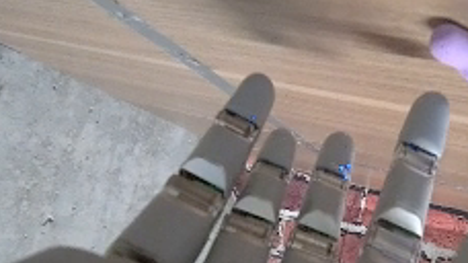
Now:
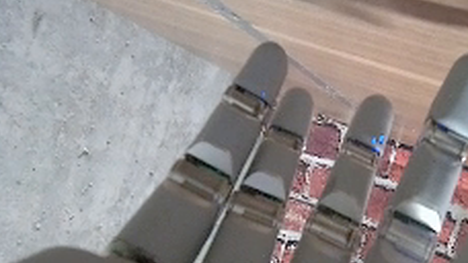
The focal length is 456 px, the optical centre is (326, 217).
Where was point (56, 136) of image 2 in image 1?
[18, 204]
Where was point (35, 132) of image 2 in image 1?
out of view
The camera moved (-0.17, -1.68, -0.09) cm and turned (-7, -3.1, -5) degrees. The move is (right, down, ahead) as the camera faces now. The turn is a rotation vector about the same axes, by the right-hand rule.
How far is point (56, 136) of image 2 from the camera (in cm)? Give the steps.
Same point in image 1: (18, 204)
Lens distortion: small, but non-square pixels can throw off triangulation
Estimated depth ~ 44.4 cm
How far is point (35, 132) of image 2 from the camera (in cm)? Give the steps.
Same point in image 1: out of view, so can't triangulate
Estimated depth ~ 42.4 cm
